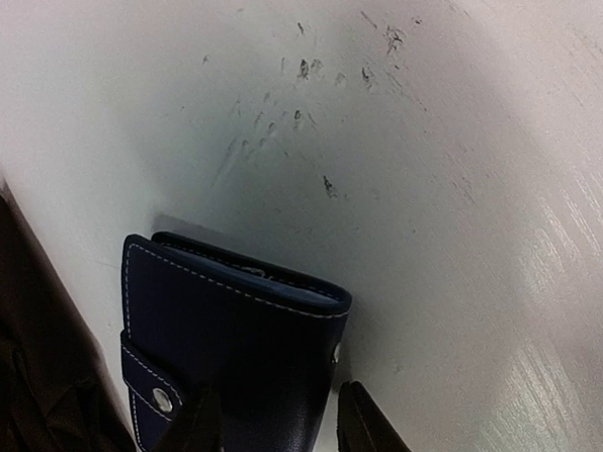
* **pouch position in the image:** (235,332)
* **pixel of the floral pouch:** Not in frame
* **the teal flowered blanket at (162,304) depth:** Not in view
